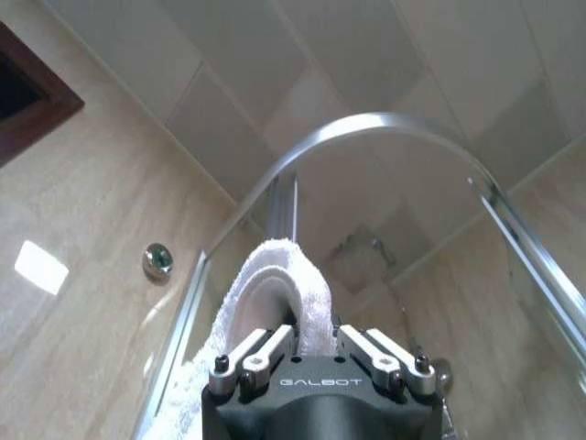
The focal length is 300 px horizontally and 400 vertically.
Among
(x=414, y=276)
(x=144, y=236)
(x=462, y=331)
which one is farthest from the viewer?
(x=414, y=276)

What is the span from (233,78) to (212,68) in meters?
0.076

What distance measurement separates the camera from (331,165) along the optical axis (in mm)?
1211

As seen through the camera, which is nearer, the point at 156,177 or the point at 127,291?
the point at 127,291

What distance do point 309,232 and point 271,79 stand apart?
0.526 meters

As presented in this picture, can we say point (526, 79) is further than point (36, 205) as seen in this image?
Yes

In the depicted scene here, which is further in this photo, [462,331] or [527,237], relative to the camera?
[462,331]

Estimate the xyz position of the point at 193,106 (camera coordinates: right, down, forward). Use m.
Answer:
(-0.394, -0.344, 1.141)

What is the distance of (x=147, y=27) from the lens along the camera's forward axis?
1.025m

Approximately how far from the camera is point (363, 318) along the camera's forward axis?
154.3 centimetres

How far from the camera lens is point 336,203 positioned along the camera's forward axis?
1.288 m

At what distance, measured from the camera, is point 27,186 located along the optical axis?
0.723 m

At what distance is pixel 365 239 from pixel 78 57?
4.032 ft

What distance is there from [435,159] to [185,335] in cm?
103.7

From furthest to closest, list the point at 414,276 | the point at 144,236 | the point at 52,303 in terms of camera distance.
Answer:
the point at 414,276 > the point at 144,236 > the point at 52,303

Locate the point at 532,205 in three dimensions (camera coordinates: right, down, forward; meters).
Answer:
(0.937, -0.058, 1.162)

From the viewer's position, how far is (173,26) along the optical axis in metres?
1.023

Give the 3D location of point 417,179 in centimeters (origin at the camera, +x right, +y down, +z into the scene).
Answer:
(50.4, -14.4, 122.8)

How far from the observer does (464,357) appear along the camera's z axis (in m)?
1.098

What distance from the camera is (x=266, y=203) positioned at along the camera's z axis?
34.95 inches

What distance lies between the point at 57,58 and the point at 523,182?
1.759m

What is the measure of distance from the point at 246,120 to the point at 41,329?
79.4cm

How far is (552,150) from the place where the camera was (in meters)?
1.165
